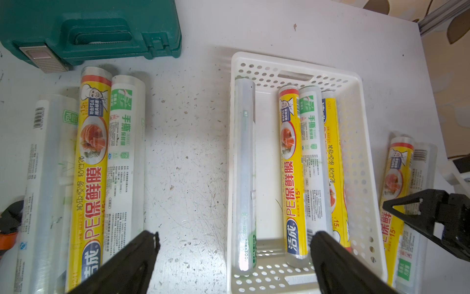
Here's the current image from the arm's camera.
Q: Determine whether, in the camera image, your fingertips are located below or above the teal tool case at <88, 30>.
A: Below
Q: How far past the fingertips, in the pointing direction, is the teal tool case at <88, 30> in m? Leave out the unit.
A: 0.257
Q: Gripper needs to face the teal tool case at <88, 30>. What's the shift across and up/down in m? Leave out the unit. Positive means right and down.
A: (-0.238, -0.125)
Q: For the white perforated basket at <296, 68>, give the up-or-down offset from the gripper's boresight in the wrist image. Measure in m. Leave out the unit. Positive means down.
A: -0.073
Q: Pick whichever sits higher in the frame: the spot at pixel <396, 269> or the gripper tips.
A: The gripper tips
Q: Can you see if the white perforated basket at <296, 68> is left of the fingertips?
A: Nope
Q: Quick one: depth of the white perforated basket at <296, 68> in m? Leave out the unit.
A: 0.289
